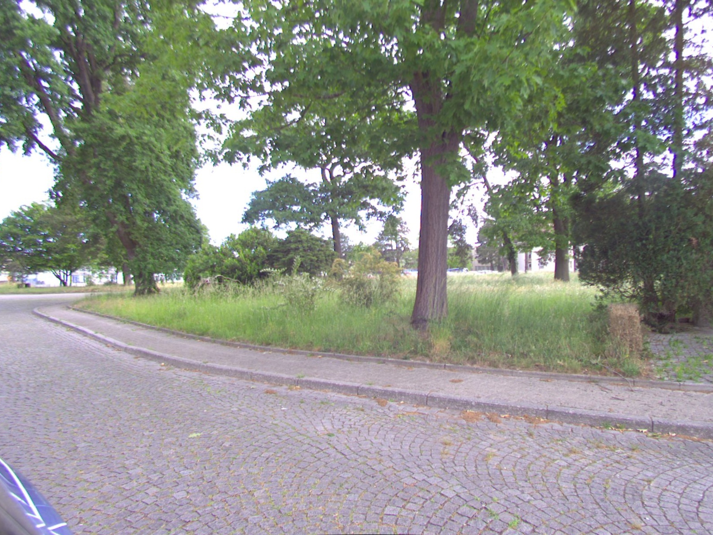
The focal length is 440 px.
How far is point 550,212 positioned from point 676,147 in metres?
26.5

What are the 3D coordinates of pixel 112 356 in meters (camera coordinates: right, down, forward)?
(-4.94, 1.75, 9.20)

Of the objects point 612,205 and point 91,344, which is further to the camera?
point 91,344

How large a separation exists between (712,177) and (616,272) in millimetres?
2663

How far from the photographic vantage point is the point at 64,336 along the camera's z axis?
12.6 meters

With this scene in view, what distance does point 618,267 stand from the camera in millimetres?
9476

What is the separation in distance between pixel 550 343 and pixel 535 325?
137 cm

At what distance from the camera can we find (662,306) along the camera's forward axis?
9355 millimetres

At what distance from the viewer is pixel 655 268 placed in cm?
882

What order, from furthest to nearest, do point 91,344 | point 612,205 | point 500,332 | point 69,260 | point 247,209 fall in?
point 69,260 → point 247,209 → point 91,344 → point 612,205 → point 500,332

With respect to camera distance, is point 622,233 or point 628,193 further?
point 628,193

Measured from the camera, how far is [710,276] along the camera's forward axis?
853 cm

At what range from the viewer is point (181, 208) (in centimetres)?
2733

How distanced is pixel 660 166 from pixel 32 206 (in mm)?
69403

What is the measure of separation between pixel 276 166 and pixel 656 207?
7859 mm

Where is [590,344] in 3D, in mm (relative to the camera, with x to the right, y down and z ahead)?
(3762, 1203, 6999)

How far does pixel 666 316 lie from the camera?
10.6 meters

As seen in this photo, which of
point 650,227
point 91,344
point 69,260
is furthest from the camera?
point 69,260

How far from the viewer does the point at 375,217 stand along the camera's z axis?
32.2 meters

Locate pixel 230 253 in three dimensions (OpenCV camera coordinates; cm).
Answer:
(-626, -71, 2247)

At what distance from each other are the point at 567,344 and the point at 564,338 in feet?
3.74

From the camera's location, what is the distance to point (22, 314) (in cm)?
2093
